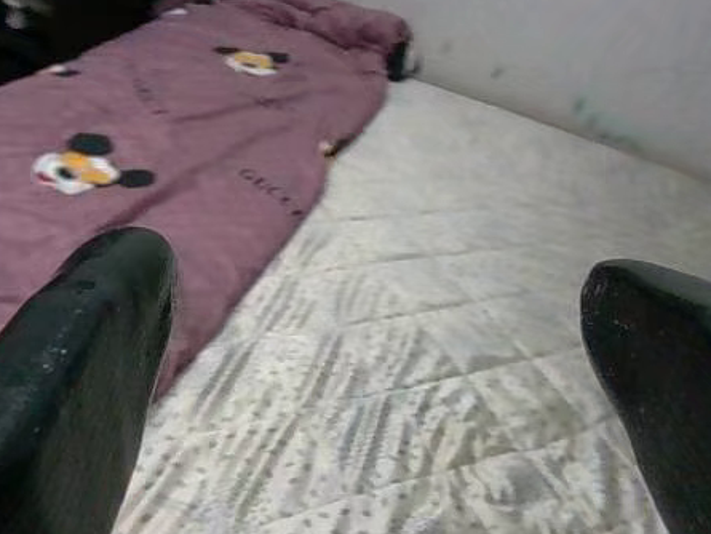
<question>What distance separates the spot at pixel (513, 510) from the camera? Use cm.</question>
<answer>55.1</answer>
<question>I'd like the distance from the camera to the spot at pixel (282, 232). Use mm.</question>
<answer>770</answer>
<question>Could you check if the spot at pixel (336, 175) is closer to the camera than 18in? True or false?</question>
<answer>False.</answer>
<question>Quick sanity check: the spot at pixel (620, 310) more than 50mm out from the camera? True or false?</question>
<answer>True.</answer>
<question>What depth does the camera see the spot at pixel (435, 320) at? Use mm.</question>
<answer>726</answer>
